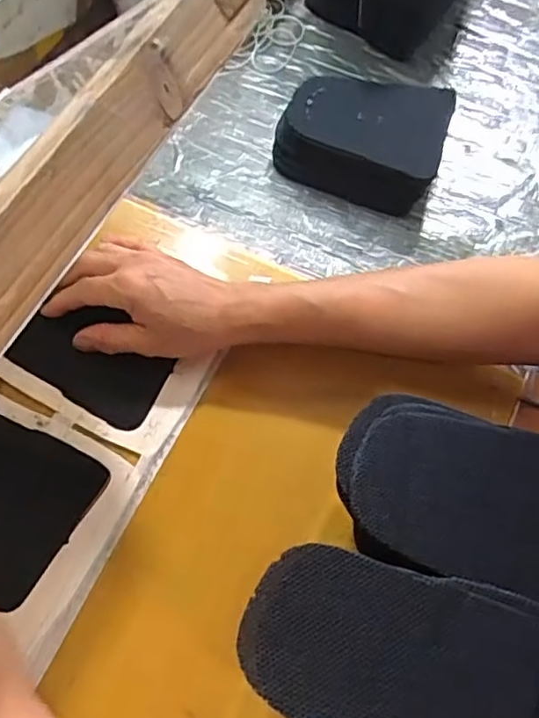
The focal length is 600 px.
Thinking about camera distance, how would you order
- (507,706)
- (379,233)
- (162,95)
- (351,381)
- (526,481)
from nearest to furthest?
(162,95) → (507,706) → (526,481) → (351,381) → (379,233)

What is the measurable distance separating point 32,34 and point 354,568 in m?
0.560

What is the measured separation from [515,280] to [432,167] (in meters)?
0.173

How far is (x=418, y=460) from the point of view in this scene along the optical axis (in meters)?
0.339

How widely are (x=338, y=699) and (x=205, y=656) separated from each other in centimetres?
10.7

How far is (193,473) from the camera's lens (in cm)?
39.7

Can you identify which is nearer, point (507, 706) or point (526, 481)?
point (507, 706)

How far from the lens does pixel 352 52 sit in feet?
2.005

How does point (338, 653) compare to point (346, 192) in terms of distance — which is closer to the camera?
point (338, 653)

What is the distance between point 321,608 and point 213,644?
0.337 ft

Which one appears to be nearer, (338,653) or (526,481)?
(338,653)

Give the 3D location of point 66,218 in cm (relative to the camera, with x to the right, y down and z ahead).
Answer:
(-7.2, -5.0, 21.9)

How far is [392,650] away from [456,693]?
0.034 m

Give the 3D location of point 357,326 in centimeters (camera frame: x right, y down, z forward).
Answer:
(5.9, -2.1, 39.1)

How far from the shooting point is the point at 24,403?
42.0 centimetres

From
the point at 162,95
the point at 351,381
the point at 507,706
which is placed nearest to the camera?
the point at 162,95

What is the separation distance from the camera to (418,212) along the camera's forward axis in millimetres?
530

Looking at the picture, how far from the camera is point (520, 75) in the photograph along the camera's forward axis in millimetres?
595

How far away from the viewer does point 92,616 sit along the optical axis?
0.369 m

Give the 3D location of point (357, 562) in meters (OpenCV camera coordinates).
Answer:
(0.045, 0.102, 0.301)

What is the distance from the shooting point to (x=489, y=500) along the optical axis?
1.089 ft

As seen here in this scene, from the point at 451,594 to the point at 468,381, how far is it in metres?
0.172

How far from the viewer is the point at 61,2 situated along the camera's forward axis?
1.934ft
